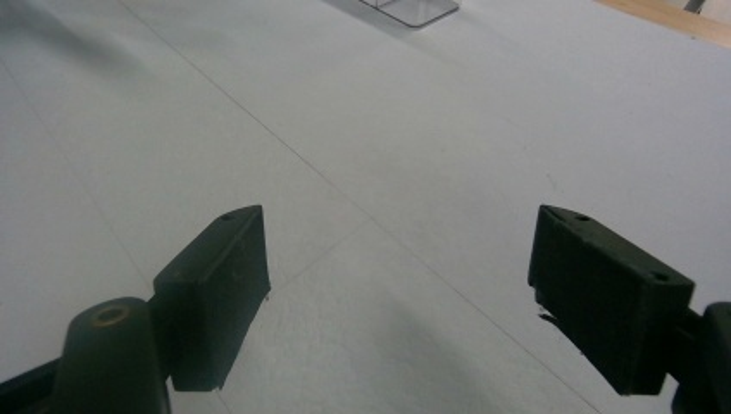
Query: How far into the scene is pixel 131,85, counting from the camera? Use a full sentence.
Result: Looking through the camera, pixel 131,85 is about 23.8 cm away.
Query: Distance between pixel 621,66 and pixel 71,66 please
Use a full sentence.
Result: Pixel 71,66 lies at a distance from pixel 621,66 of about 37.7 cm.
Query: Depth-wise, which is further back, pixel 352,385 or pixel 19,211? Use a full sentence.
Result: Depth comparison of pixel 352,385 and pixel 19,211: the farther is pixel 19,211.
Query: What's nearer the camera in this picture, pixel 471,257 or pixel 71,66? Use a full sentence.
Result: Between pixel 471,257 and pixel 71,66, the lens is nearest to pixel 471,257.
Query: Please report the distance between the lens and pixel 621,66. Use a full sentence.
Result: In this image, the depth of pixel 621,66 is roughly 26.2 cm.
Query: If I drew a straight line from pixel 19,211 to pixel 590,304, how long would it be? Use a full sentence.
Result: Measured in 3D, the distance from pixel 19,211 to pixel 590,304 is 23.5 cm.
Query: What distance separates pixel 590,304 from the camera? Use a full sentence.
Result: The distance from the camera to pixel 590,304 is 7.8 cm.
